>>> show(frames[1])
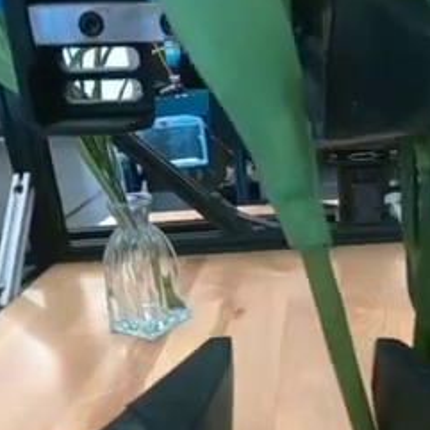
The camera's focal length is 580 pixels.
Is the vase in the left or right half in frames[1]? Left
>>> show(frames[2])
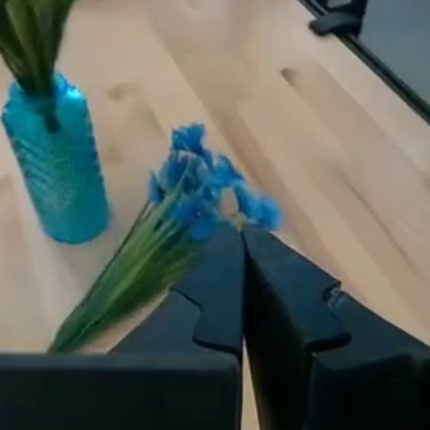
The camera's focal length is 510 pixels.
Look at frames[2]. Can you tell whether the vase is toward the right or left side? Left
